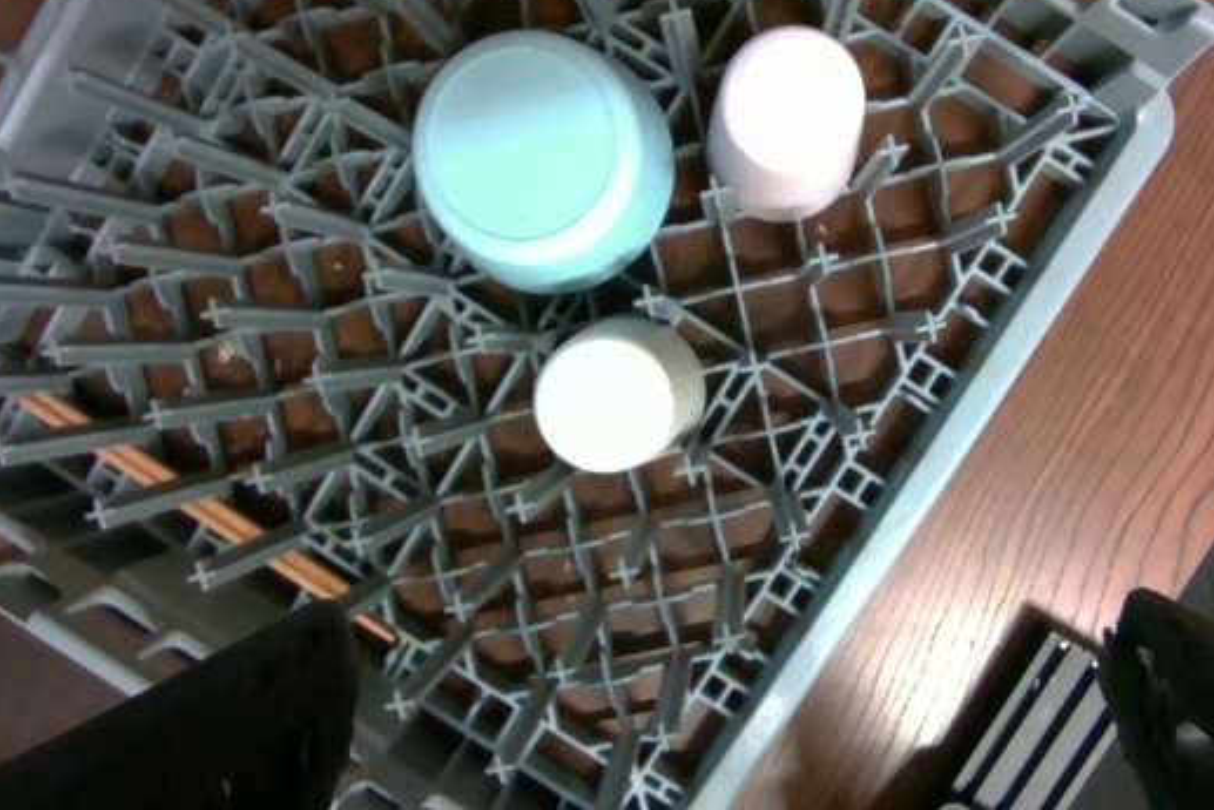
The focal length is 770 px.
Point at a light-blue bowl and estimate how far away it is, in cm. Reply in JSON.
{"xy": [541, 130], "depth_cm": 31.8}
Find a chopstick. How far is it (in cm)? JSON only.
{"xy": [233, 527], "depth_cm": 41.3}
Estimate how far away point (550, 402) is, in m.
0.32
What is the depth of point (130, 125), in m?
0.41
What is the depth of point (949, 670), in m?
0.43
